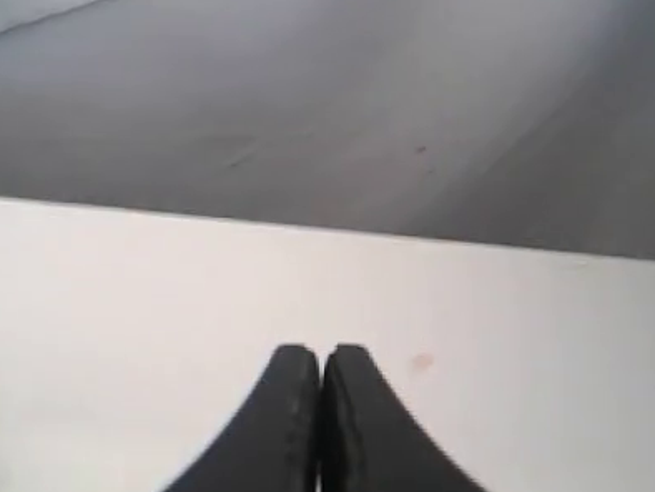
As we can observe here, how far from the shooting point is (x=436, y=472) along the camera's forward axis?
0.082 meters

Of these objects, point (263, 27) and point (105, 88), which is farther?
point (105, 88)

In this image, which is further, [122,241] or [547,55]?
[547,55]

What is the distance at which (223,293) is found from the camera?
638 millimetres

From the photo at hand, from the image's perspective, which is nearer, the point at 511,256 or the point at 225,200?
the point at 511,256

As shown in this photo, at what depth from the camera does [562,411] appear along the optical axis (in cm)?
58.0

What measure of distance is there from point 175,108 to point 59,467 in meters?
0.531

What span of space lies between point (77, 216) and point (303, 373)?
0.621 meters

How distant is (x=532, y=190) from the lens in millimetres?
1019

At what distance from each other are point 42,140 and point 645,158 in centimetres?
72.9

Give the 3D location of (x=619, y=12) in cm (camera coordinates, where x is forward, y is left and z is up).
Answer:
(86.1, -30.4, 24.4)

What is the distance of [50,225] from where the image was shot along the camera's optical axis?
0.679m

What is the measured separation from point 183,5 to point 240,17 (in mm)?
61

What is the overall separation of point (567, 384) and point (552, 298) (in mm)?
84

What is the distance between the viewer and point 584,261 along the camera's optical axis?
0.693m

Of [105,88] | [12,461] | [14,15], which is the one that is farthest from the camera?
[105,88]

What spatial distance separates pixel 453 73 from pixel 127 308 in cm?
48.0

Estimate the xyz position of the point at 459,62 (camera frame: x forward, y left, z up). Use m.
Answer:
(0.905, -0.146, 0.204)

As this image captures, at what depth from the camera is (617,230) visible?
1.062 m

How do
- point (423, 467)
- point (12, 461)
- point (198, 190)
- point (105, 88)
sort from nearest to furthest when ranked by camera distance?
point (423, 467) → point (12, 461) → point (105, 88) → point (198, 190)

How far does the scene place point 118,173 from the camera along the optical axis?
1.034 m

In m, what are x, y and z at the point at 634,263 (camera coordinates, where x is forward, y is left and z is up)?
(0.696, -0.256, -0.014)

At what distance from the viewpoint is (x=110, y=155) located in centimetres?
101.3
